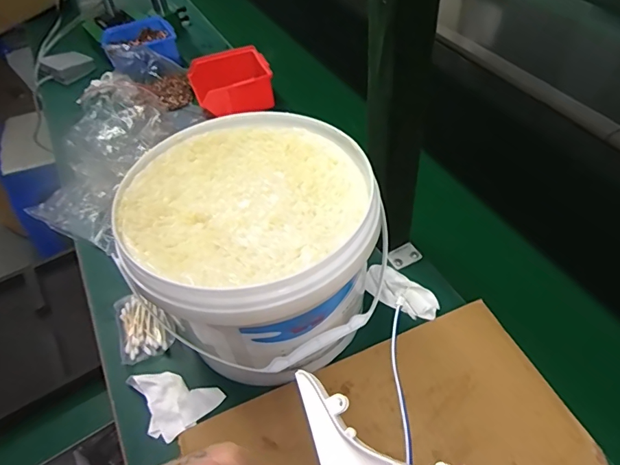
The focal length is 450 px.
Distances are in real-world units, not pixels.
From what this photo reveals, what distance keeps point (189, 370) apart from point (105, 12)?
0.933 metres

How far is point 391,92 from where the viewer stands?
412 millimetres

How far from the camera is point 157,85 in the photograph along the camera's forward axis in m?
0.876

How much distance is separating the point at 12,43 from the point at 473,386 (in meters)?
1.934

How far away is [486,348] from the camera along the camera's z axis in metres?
0.457

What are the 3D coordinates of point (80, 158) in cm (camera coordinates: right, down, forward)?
(-33.6, -10.8, 68.6)

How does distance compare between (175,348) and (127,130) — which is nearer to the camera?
(175,348)

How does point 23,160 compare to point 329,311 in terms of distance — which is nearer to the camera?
point 329,311

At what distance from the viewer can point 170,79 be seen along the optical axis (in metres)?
0.879

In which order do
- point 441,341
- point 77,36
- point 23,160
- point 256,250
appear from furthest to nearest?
point 23,160, point 77,36, point 441,341, point 256,250

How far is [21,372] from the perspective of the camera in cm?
76.6

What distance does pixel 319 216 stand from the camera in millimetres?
399

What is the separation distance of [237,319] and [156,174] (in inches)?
6.97

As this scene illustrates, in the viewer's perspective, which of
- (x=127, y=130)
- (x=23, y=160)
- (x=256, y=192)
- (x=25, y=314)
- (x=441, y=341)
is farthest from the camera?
(x=23, y=160)

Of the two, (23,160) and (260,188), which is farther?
(23,160)

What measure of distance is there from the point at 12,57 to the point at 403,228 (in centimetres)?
176.4

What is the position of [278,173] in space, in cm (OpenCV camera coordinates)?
(-2.9, -5.7, 43.7)

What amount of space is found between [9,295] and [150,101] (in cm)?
46.5

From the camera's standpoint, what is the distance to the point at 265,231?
15.18 inches

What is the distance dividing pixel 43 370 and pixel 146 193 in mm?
526

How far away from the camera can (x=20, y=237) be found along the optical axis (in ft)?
5.900

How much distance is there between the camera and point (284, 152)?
0.466m

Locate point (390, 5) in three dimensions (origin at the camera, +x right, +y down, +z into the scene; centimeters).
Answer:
(6.6, -18.4, 36.3)
